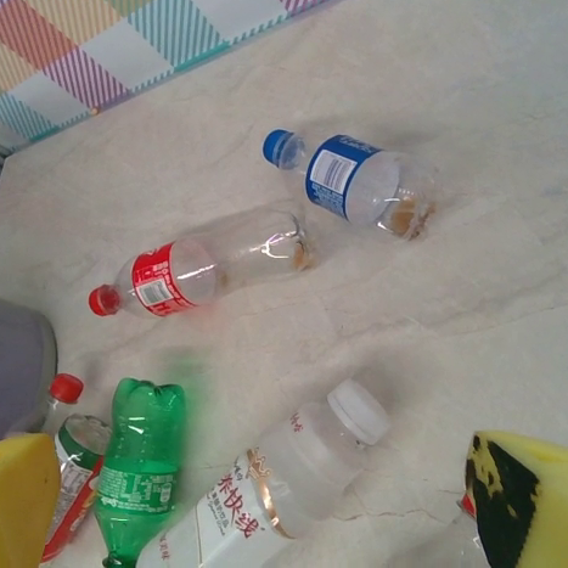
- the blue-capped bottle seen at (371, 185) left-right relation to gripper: Right
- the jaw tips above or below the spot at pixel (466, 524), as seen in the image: Above
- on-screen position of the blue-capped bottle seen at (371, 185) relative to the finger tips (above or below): Above
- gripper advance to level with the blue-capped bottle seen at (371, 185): 250 millimetres
